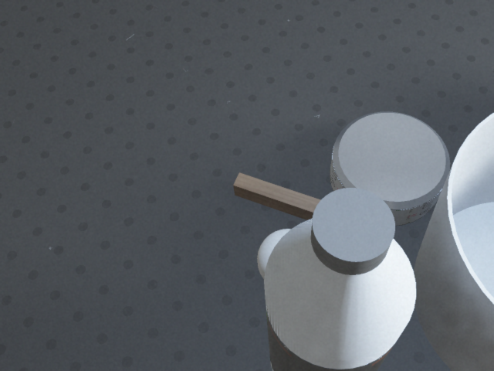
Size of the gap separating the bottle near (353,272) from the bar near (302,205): 6.0cm
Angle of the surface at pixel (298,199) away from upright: 90°
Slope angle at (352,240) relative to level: 0°
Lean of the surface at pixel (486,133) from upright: 1°
